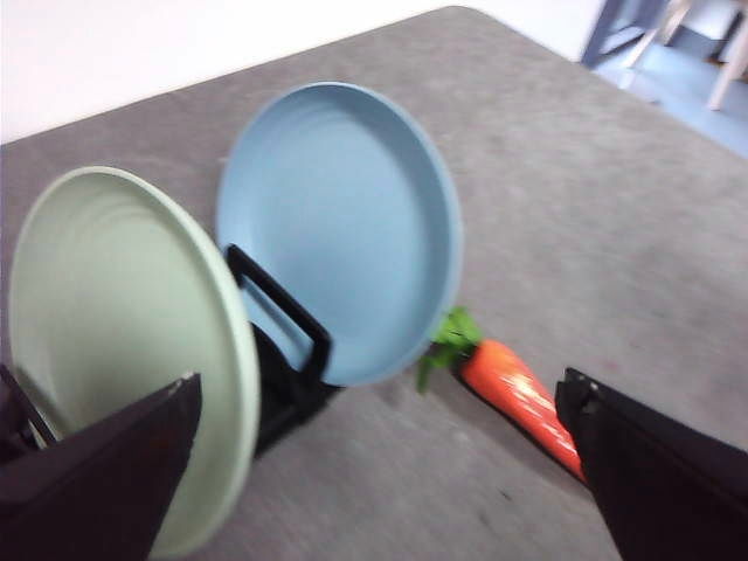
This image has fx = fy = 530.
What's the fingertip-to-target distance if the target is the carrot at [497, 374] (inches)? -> 10.8 inches
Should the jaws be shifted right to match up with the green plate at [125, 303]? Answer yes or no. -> No
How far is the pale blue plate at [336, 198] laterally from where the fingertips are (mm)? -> Left: 33 millimetres
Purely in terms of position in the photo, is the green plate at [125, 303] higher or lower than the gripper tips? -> Higher
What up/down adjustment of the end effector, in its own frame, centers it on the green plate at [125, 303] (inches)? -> Down: 1.9 inches
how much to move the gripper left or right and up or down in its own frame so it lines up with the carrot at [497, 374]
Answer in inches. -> Right: 3.3 inches; down: 5.1 inches
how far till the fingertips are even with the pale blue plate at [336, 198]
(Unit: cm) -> 25.9 centimetres
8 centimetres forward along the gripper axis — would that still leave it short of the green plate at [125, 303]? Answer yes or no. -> Yes
